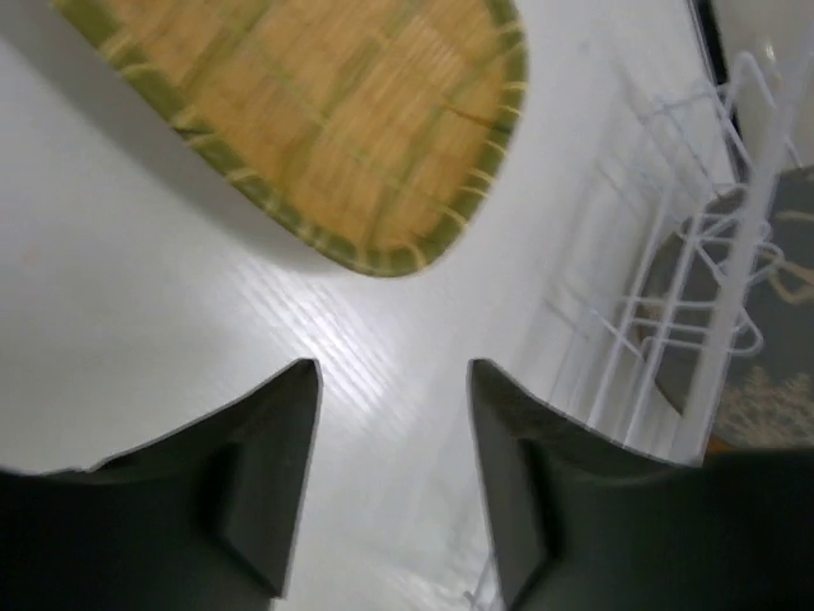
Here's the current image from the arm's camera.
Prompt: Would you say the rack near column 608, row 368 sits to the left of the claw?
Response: No.

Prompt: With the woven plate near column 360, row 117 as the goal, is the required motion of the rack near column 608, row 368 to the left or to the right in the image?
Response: Left.

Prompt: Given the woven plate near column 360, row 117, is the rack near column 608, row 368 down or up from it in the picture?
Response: Down.

